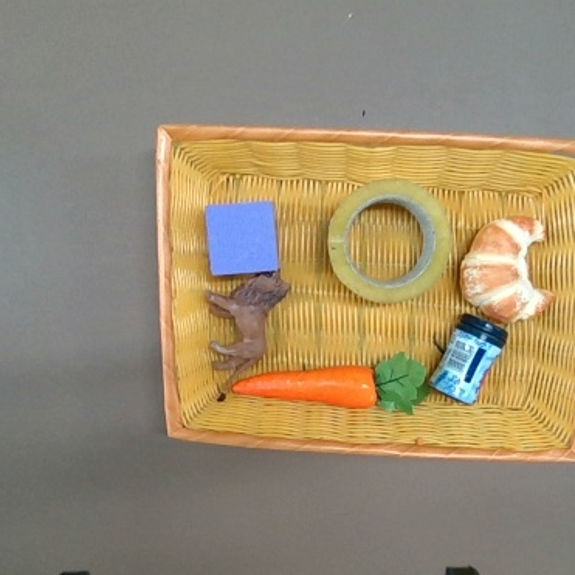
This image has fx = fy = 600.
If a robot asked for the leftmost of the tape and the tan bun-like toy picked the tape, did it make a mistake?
no
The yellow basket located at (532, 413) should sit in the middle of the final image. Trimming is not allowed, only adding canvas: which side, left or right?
right
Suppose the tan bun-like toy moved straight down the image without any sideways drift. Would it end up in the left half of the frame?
no
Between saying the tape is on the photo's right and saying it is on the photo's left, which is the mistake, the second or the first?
the second
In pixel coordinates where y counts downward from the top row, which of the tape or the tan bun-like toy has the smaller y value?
the tape
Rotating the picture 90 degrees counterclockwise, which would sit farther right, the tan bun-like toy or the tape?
the tan bun-like toy
